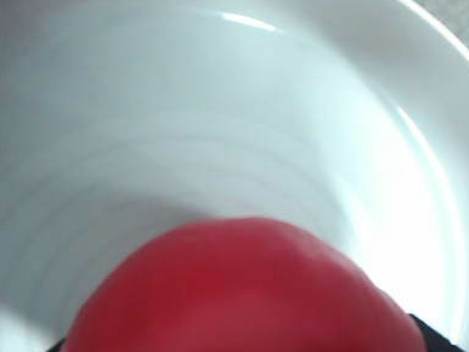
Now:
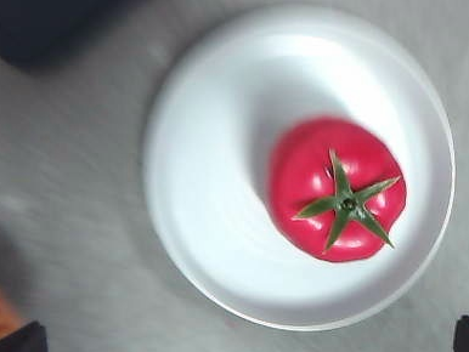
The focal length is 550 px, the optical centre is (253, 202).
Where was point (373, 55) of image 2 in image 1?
[370, 24]
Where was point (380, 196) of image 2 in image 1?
out of view
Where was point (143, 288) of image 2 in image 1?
out of view
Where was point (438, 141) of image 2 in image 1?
out of view
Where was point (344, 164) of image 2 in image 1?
out of view
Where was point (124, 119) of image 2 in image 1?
out of view
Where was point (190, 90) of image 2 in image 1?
out of view
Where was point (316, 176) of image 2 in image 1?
out of view
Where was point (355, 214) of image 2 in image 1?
out of view
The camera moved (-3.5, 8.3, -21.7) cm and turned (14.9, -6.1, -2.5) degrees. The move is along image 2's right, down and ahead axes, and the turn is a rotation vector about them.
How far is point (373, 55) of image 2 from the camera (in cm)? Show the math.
Match in image 1: (370, 24)
Lens distortion: small
With the camera's turn undone = (370, 24) rotated by (-14.9, 6.1, 2.5) degrees = (431, 176)
Disparity in y = 176 − 55 = 121 px
Pixels from centre = 176 − 202 = -26 px
Depth = (focal length × move down − pixels from centre × move ahead) ÷ disparity = (550 × 8.3 − (-26) × (-21.7)) ÷ 121 = (4565 − 564.2) ÷ 121 = 4000.8 ÷ 121 = 33.1 cm
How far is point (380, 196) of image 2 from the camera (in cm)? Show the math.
Match in image 1: out of view, so can't triangulate
Depth by eye ≈ 28.4 cm
